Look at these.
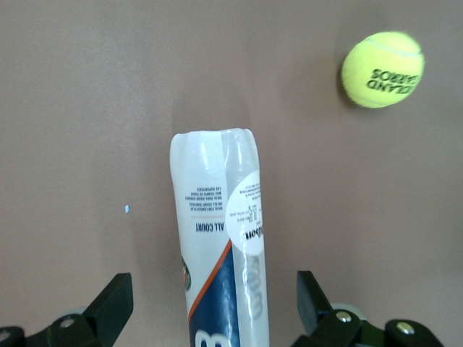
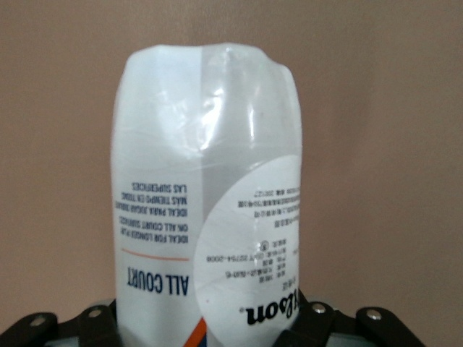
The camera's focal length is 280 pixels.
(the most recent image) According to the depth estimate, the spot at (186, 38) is twenty centimetres from the camera.
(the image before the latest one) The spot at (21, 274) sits twenty-five centimetres from the camera.
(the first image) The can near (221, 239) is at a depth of twenty-one centimetres.
